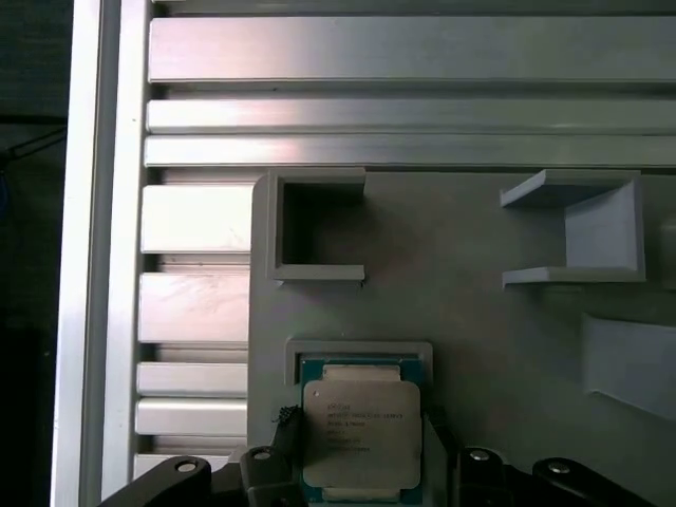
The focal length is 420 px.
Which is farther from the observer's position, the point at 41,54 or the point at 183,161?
the point at 41,54

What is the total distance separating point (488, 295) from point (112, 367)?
0.167 m

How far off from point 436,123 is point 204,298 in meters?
0.131

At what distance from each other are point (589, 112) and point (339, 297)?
0.141 meters

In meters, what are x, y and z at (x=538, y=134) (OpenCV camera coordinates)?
(0.091, -0.056, 0.188)

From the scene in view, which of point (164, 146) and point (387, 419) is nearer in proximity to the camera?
point (387, 419)

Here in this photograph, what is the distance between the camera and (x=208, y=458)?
18.1 centimetres

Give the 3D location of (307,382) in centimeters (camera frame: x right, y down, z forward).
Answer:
(-1.0, 4.6, 15.3)

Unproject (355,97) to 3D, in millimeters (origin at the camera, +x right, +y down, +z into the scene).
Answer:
(9, -74, 193)

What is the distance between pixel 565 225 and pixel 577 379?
0.213 ft

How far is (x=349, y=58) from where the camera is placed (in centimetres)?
19.2

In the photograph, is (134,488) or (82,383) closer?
(134,488)

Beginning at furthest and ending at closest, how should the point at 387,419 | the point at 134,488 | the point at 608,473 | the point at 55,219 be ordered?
the point at 55,219, the point at 608,473, the point at 387,419, the point at 134,488

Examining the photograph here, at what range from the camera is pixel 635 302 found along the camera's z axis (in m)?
0.176

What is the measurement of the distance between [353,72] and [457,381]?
144 millimetres

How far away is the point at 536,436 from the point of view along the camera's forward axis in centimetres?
17.3

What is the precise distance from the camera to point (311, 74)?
0.628 ft

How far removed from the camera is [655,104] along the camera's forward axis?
0.615ft

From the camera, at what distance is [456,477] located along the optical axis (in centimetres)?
10.5

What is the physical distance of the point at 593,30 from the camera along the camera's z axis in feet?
0.624

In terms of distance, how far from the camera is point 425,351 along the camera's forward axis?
16.5 cm

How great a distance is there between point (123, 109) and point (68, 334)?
0.106 meters

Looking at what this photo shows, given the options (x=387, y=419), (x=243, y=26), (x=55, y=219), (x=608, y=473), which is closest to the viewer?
(x=387, y=419)
